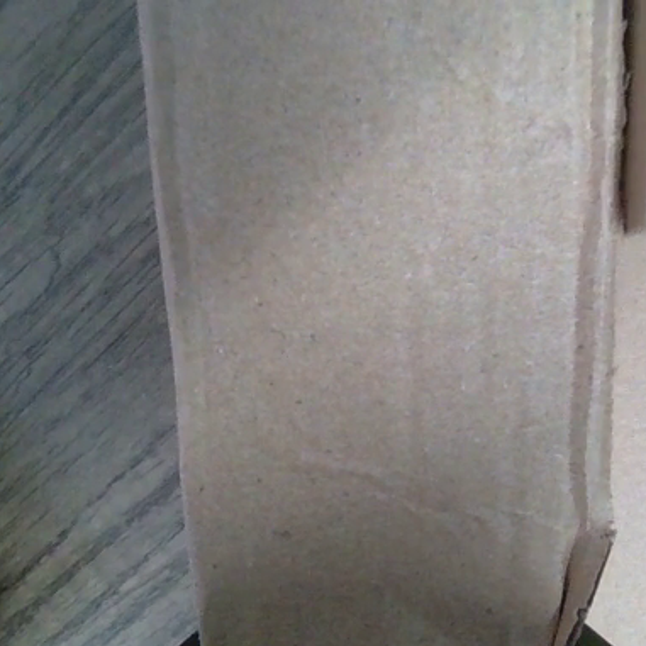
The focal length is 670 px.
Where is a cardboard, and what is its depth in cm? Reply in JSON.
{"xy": [385, 177], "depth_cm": 6.5}
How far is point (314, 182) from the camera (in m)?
0.065
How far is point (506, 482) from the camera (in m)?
0.073
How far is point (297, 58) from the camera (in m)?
0.062
